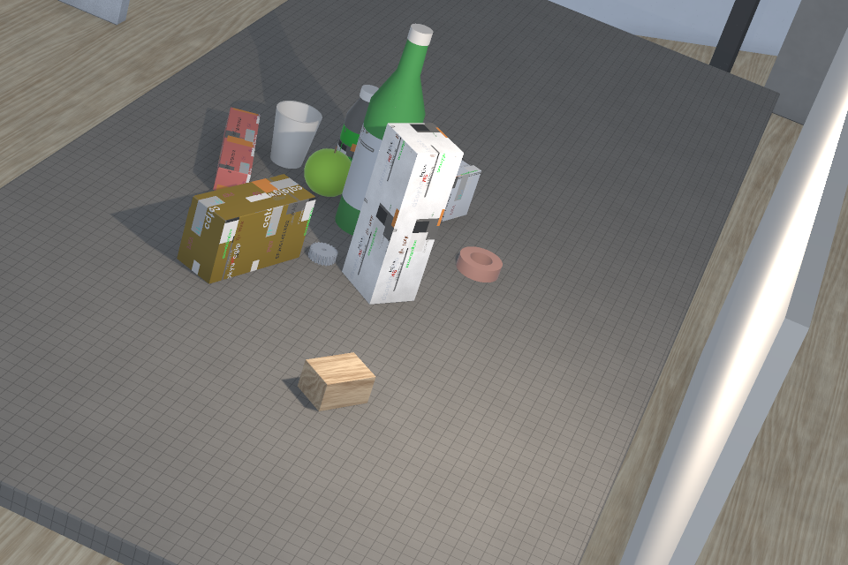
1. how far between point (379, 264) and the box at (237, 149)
They're about 0.32 m apart.
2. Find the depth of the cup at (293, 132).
Estimated at 2.31 m.
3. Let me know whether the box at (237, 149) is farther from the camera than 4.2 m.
no
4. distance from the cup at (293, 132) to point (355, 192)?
Approximately 0.16 m.
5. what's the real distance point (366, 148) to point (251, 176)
They're about 0.20 m apart.
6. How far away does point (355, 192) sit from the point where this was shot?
Roughly 2.21 m.
